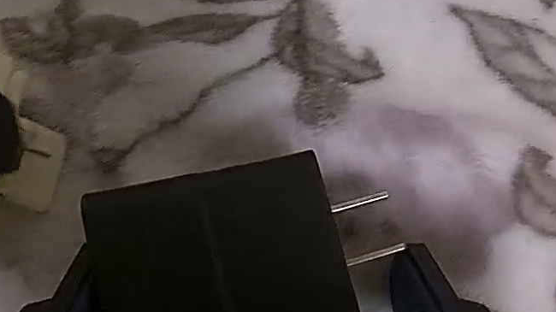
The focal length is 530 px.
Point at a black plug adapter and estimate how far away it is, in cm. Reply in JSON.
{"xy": [210, 269], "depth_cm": 10.3}
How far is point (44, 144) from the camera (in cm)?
14.0
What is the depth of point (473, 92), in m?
0.129
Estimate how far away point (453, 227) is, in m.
0.118
